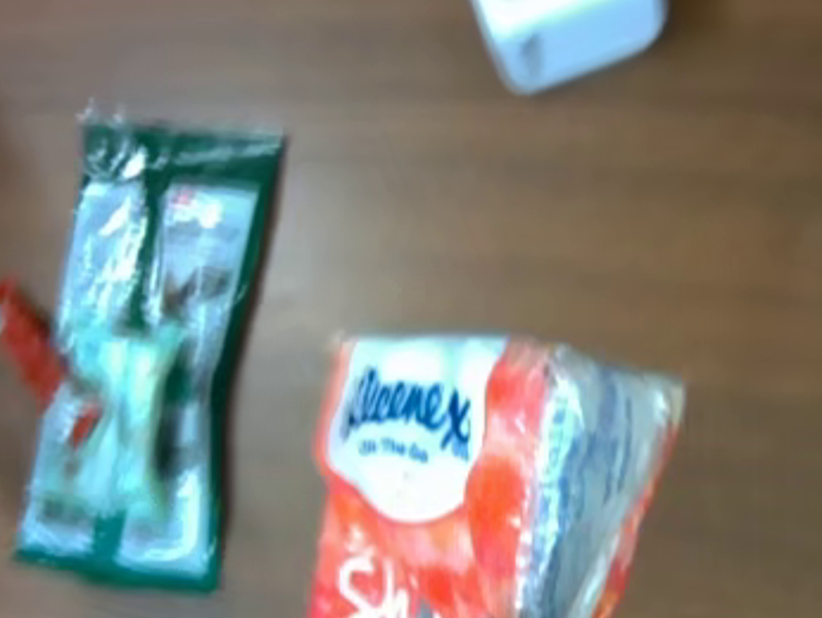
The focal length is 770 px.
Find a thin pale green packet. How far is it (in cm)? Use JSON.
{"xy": [179, 186], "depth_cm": 48.4}
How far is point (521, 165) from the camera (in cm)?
44.8
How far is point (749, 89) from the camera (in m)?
0.42
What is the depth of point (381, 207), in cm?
46.6
